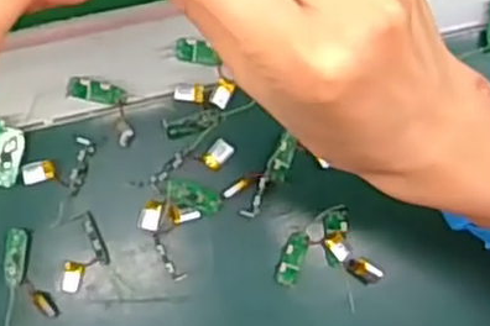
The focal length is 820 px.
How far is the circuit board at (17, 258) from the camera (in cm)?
41.2
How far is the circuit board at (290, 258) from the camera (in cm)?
43.2
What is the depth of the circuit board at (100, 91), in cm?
42.1
